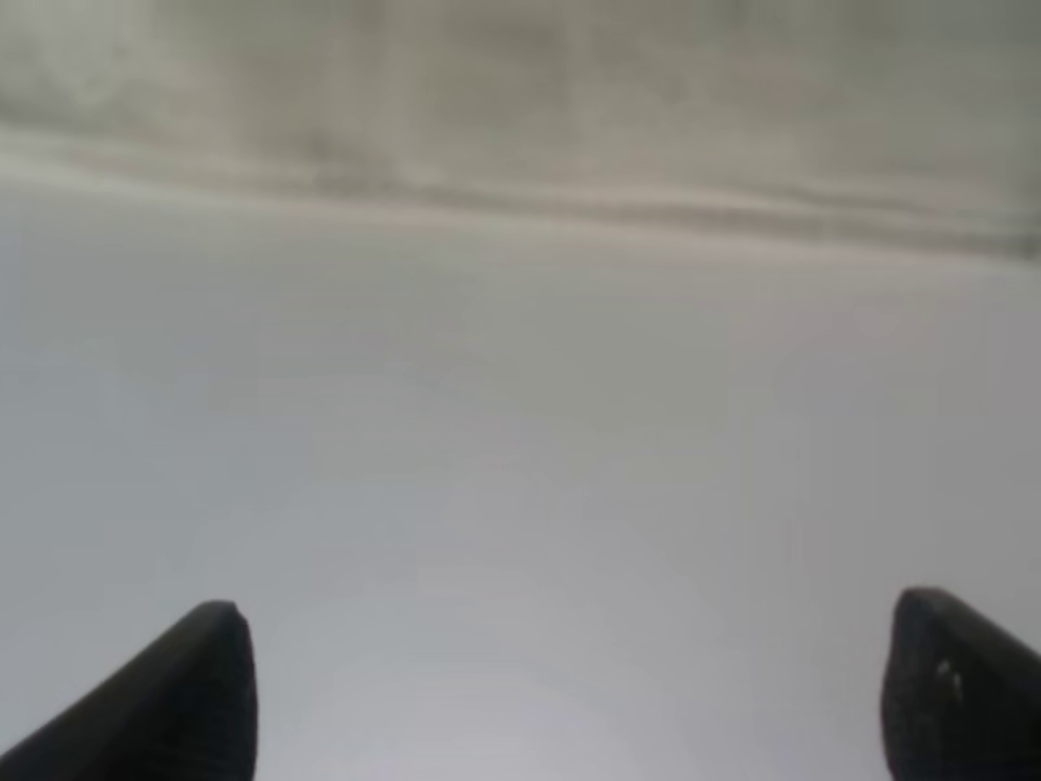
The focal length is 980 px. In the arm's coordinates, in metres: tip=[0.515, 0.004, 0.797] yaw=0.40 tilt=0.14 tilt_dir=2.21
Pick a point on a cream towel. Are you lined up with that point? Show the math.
Cream towel: at (521, 83)
Going straight down, the gripper lands at: (557, 471)
Offset right in the picture ≈ -0.005 m
Offset up in the picture ≈ 0.068 m
Picture right, in the arm's axes = (cos(yaw), sin(yaw)) = (cos(0.40), sin(0.40)) = (0.921, 0.389)
Picture up, in the arm's axes = (-sin(yaw), cos(yaw)) = (-0.389, 0.921)
Move = offset right × picture right + offset up × picture up = -0.005 × (0.921, 0.389) + 0.068 × (-0.389, 0.921) = (-0.031, 0.061) m
New position = tip + move = (0.515, 0.004) + (-0.031, 0.061) = (0.484, 0.065) m
Length of the move = √((-0.031)² + 0.061²) = 0.068 m
Lined up (within 0.02 m)? 0.068 ≥ 0.02, so no
